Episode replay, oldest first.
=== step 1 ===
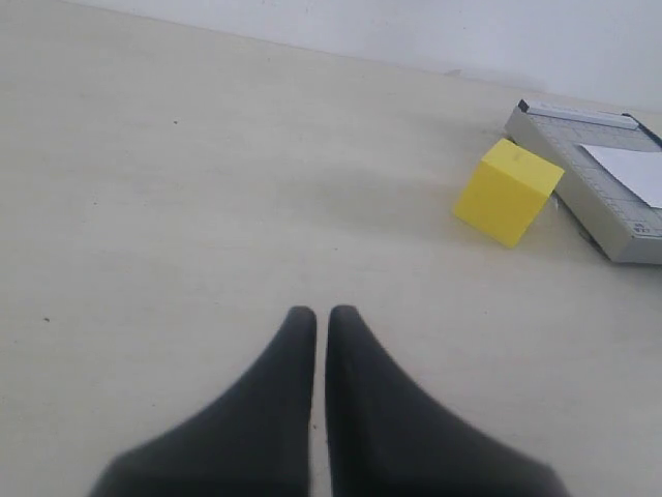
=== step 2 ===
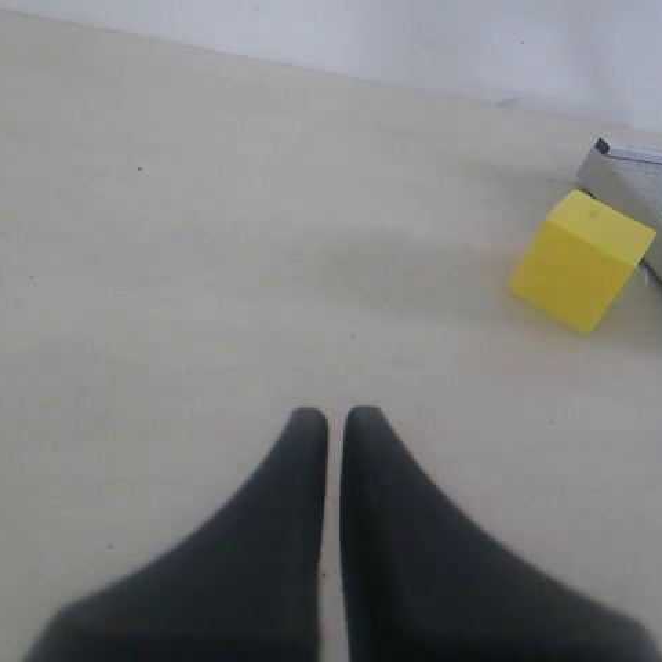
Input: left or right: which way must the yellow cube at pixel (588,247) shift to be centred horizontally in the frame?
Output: left
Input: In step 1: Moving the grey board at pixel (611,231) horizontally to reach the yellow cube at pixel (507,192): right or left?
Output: left
